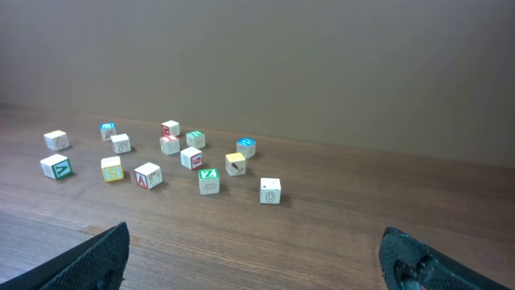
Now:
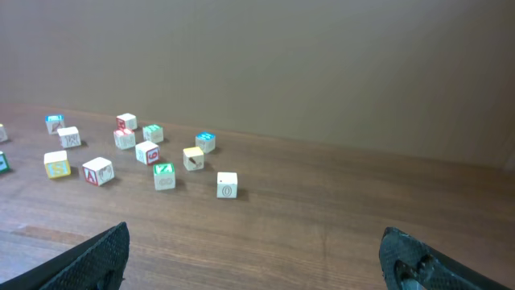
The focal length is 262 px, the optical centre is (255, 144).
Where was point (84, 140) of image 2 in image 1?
[133, 146]
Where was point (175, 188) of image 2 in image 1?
[219, 192]
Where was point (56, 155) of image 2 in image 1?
[111, 160]
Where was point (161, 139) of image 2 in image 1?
[203, 145]
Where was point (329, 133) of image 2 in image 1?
[371, 137]
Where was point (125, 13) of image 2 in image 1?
[170, 26]
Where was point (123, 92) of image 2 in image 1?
[167, 100]
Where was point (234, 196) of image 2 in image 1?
[277, 201]
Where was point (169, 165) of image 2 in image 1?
[213, 170]
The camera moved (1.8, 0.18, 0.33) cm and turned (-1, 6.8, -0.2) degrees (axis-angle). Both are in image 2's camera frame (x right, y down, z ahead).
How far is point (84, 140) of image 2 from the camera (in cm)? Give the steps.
Match in image 1: (133, 146)
Lens distortion: small
Without the rotation = (133, 146) rotated by (1, -6.8, 0.2) degrees = (93, 141)
Parallax in x = 93 - 84 = 9 px, too small to triangulate
Depth by eye ≈ 52.8 cm
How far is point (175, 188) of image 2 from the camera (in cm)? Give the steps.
Match in image 1: (219, 192)
Lens distortion: small
Without the rotation = (219, 192) rotated by (1, -6.8, 0.2) degrees = (187, 188)
Parallax in x = 187 - 175 = 12 px
Pixels from centre = 187 - 255 = -68 px
Depth = (focal length × move right - pixels from centre × move ahead) / parallax = (262 × 1.8 - (-68) × 0.33) / 12 = (471.6 - (-22.44)) / 12 = 494.04 / 12 = 41.2 cm
